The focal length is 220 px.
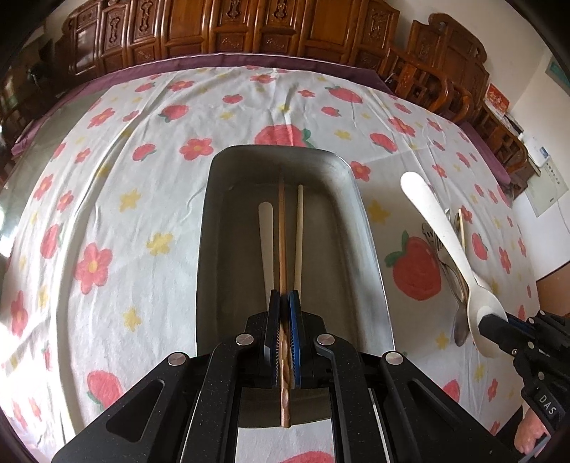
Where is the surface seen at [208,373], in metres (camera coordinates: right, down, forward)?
(-0.025, 0.044, 0.060)

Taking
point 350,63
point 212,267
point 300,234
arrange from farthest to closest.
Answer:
1. point 350,63
2. point 300,234
3. point 212,267

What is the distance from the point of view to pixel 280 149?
186 millimetres

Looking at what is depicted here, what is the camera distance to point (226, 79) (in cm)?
34.2

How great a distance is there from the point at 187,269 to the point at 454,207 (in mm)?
383

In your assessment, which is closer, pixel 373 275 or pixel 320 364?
pixel 320 364

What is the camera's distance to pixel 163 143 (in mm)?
240

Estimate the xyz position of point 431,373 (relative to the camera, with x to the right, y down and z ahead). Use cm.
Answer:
(15.3, 13.6, 15.9)

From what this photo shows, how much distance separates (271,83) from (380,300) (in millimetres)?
425

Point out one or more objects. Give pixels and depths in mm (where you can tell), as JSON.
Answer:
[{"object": "brown wooden chopstick", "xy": [282, 228]}, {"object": "grey metal tray", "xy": [367, 242], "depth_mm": 156}]

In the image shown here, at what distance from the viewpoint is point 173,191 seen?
209mm

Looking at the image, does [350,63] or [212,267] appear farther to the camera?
[350,63]

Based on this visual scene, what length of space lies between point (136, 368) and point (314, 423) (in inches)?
6.09

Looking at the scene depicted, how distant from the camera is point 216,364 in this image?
0.066 meters

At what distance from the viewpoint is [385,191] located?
25.5 centimetres

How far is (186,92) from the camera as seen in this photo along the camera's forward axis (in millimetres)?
309

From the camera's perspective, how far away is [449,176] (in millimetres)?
313

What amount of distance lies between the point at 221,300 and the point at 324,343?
11.3cm
